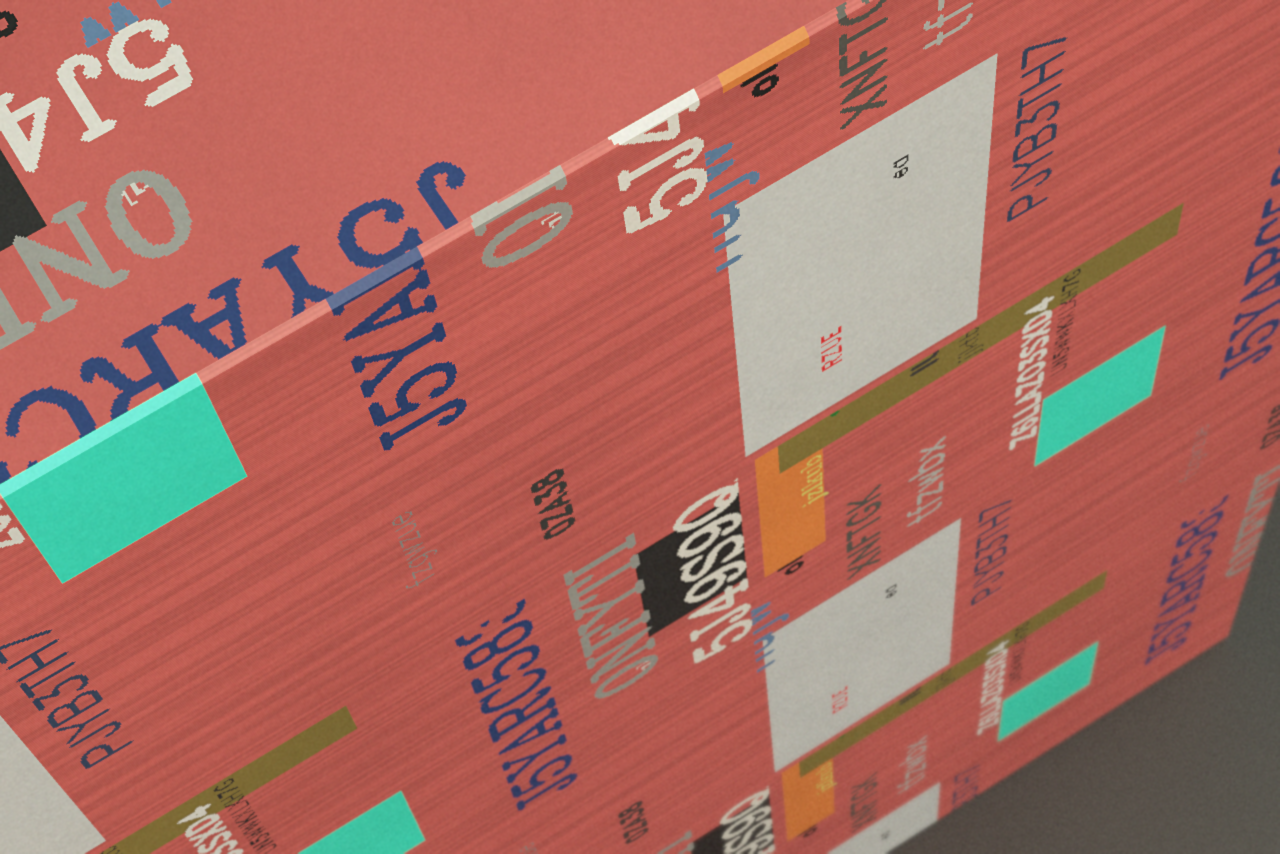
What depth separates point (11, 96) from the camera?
25.0cm

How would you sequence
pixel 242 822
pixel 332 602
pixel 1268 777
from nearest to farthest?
pixel 332 602 → pixel 242 822 → pixel 1268 777

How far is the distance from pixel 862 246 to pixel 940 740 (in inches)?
7.20

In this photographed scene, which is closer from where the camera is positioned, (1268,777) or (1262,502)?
(1262,502)

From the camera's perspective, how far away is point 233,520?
0.850 feet

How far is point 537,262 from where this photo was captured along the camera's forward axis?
9.93 inches

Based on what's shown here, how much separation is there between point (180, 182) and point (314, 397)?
2.2 cm

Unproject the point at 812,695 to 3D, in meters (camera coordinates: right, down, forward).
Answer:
(0.025, 0.038, 0.398)

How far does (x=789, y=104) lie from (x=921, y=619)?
157 millimetres

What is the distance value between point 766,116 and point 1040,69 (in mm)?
38

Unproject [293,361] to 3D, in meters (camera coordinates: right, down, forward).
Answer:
(-0.030, -0.006, 0.242)

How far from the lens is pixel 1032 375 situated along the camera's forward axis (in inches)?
13.58

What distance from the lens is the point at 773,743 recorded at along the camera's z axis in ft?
1.332

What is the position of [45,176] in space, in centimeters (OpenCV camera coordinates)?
(-5.3, -2.2, 24.6)

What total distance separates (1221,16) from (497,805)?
140 mm

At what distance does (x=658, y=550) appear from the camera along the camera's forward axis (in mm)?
323

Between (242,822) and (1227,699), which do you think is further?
(1227,699)

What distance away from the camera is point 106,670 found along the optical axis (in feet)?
0.883

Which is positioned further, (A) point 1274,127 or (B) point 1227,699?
(B) point 1227,699

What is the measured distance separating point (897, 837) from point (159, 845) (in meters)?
0.206

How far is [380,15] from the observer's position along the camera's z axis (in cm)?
25.0

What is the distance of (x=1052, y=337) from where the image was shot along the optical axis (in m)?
0.338

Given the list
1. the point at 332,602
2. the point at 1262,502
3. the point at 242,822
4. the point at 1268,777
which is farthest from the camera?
the point at 1268,777
